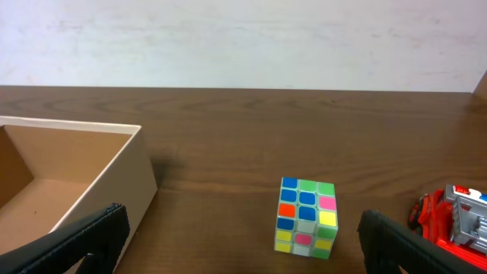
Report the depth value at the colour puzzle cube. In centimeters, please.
About 22.8 cm
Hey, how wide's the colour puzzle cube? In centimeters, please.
About 5.5 cm
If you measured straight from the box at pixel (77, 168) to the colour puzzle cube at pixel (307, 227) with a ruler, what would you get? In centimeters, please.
About 29.2 cm
